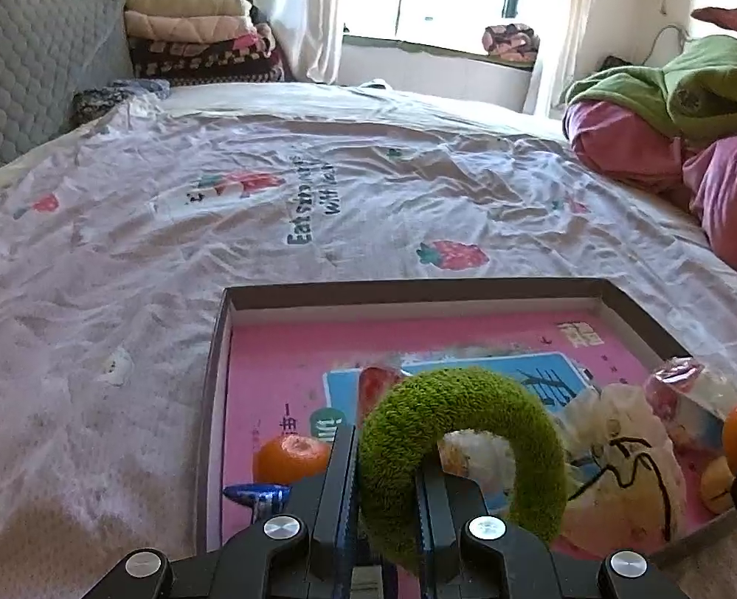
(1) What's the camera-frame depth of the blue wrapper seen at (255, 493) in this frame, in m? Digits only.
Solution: 0.147
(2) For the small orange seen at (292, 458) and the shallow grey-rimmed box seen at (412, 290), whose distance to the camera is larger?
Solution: shallow grey-rimmed box
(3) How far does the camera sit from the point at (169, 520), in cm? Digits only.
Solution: 17.4
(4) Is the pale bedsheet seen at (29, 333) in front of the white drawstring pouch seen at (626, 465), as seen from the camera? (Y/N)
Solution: N.
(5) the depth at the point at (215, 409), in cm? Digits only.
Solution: 21.9
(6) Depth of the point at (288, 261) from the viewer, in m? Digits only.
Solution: 0.386
